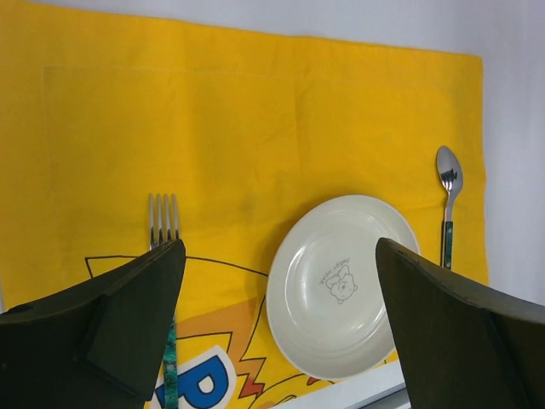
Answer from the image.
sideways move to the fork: left 3.8 in
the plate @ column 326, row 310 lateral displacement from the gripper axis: right 2.1 in
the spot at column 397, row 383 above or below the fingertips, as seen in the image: below
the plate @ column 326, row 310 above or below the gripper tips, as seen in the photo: below
